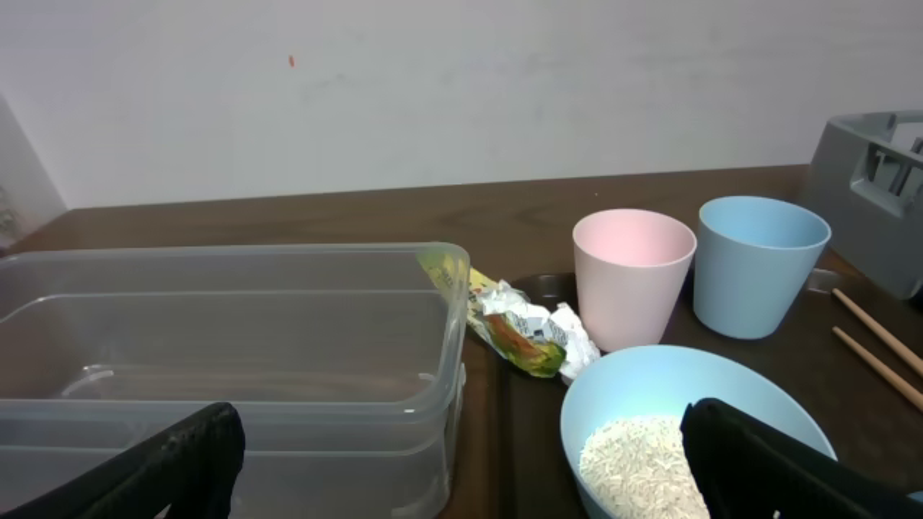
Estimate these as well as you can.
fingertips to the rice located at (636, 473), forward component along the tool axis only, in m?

0.095 m.

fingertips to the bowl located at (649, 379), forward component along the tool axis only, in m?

0.138 m.

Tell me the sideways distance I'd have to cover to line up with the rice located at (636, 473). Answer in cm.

Right: 8.9 cm.

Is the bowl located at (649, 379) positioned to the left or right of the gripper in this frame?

Right.

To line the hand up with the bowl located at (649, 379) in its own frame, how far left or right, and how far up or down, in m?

Right: 0.106 m, down: 0.105 m.

